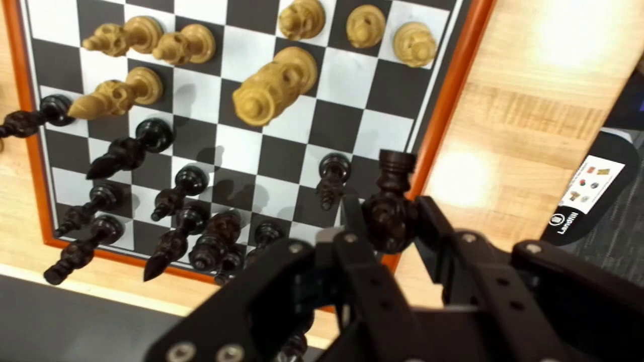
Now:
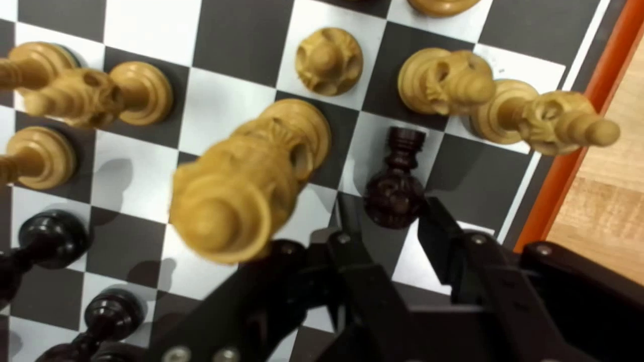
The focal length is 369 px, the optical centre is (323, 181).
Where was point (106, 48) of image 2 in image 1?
[176, 16]
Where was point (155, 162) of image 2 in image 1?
[208, 86]
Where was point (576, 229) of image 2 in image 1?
[475, 119]
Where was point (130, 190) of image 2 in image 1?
[195, 103]
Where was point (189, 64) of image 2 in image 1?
[224, 23]
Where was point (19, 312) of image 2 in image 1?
[136, 182]
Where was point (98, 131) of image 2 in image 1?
[175, 68]
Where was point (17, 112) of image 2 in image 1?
[128, 59]
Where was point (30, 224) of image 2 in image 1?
[140, 126]
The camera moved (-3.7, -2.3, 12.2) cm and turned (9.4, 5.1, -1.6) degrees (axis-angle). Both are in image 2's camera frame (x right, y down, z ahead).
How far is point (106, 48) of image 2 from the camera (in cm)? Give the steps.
Match in image 1: (176, 16)
Lens distortion: small
Corrected for the turn = (176, 16) rotated by (-9.4, -5.1, 1.6) degrees = (150, 75)
Parallax in x = 150 - 106 = 44 px
Pixels from centre = 150 - 323 = -173 px
Depth = (focal length × move right - pixels from centre × move ahead) / parallax = (369 × (-3.7) - (-173) × 12.2) / 44 = (-1365.3 - (-2110.6)) / 44 = 745.3 / 44 = 16.9 cm
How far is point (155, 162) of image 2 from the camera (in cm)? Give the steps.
Match in image 1: (208, 86)
Lens distortion: small
Corrected for the turn = (208, 86) rotated by (-9.4, -5.1, 1.6) degrees = (177, 143)
Parallax in x = 177 - 155 = 22 px
Pixels from centre = 177 - 323 = -146 px
Depth = (focal length × move right - pixels from centre × move ahead) / parallax = (369 × (-3.7) - (-146) × 12.2) / 22 = (-1365.3 - (-1781.2)) / 22 = 415.9 / 22 = 18.9 cm
